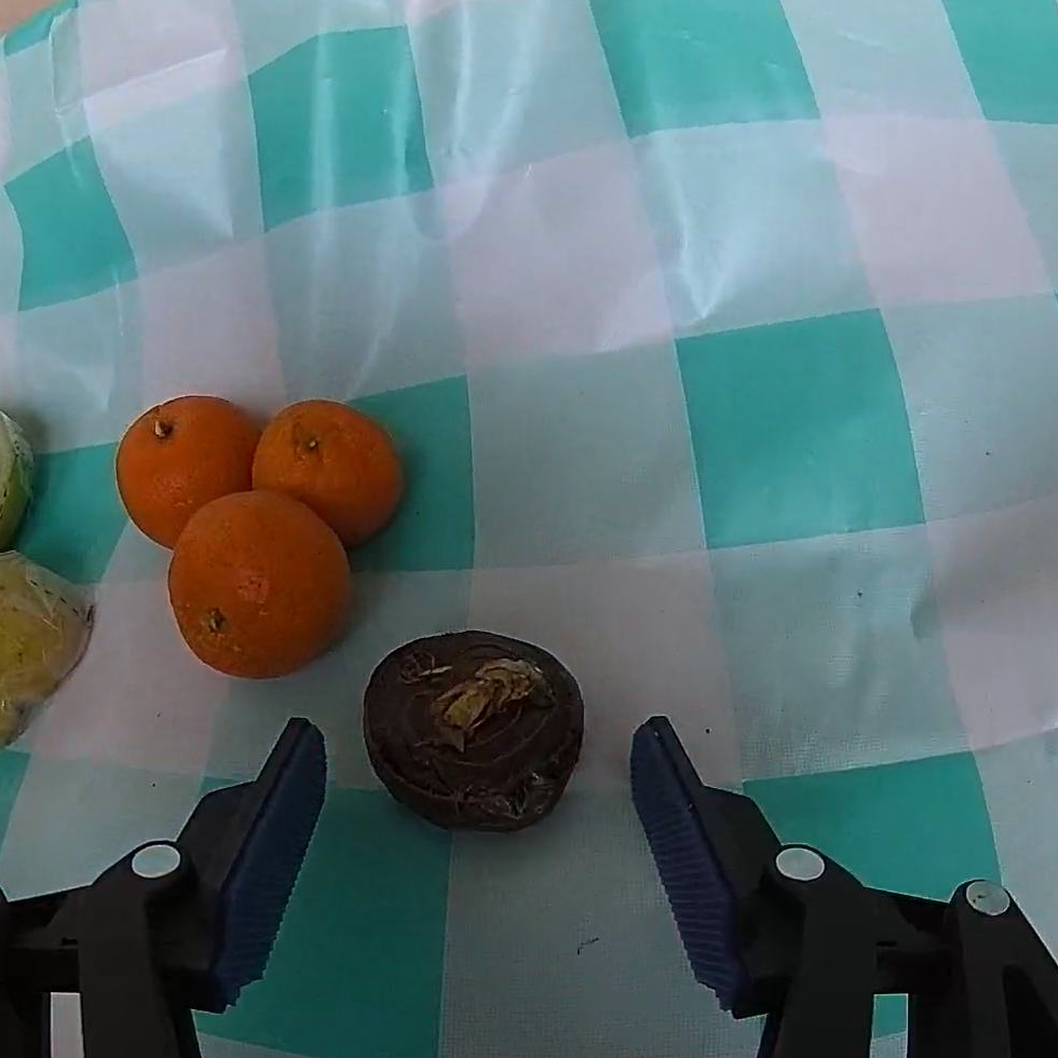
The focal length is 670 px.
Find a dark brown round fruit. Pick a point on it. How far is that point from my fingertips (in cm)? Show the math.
Where the fingertips would meet: pixel (484, 752), depth ≈ 12.9 cm
Dark brown round fruit: pixel (475, 745), depth ≈ 11.2 cm
Ahead = object depth - fingertip depth = 11.2 - 12.9 = -1.7 cm
Right of the fingertips ≈ -0.2 cm
Down from the fingertips ≈ -0.6 cm
Straight-line distance = √(ahead² + right² + down²) = √((-1.7)² + (-0.2)² + (-0.6)²) = 1.8 cm
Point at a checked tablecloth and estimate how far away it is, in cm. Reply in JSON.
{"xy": [799, 286], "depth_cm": 14.7}
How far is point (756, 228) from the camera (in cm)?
14.6
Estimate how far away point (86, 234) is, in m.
0.18
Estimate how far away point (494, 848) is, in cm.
11.9
